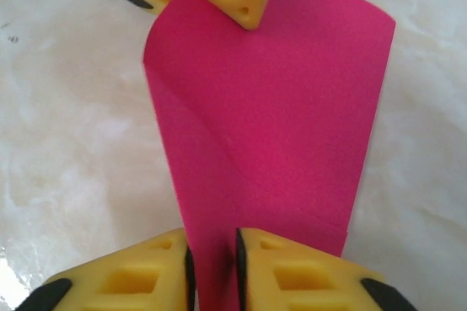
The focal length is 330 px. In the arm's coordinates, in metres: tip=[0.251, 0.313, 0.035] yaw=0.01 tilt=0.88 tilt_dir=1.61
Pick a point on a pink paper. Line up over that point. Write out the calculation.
Pink paper: pixel (266, 110)
Going straight down, the gripper lands at: (217, 244)
Error right in the image ≈ 0.019 m
Error up in the image ≈ 0.051 m
Image right, in the arm's axes = (cos(yaw), sin(yaw)) = (cos(0.01), sin(0.01)) = (1.000, 0.010)
Image up, in the arm's axes = (-sin(yaw), cos(yaw)) = (-0.010, 1.000)
Move = error right × image right + error up × image up = 0.019 × (1.000, 0.010) + 0.051 × (-0.010, 1.000) = (0.018, 0.051) m
Target = tip + move = (0.251, 0.313) + (0.018, 0.051) = (0.269, 0.364) m
Distance to move = √(0.018² + 0.051²) = 0.054 m
Lined up before moving (within 0.02 m)? 0.054 ≥ 0.02, so no
